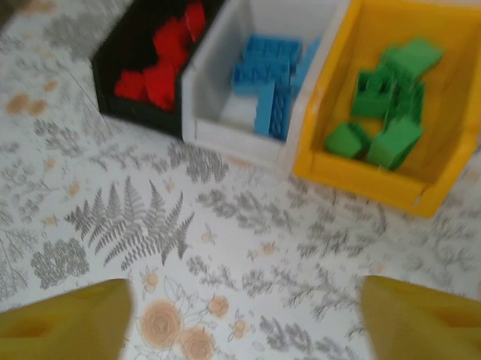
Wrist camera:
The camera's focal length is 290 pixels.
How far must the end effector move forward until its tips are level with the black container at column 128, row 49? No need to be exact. 31 centimeters
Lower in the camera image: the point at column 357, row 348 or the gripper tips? the point at column 357, row 348
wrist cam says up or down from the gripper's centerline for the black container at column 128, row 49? up
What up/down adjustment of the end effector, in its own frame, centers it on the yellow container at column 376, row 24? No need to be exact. up by 9 centimeters
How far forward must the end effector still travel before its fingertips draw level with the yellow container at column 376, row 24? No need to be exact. 25 centimeters
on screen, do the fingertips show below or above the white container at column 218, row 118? below
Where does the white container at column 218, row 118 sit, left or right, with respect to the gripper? left
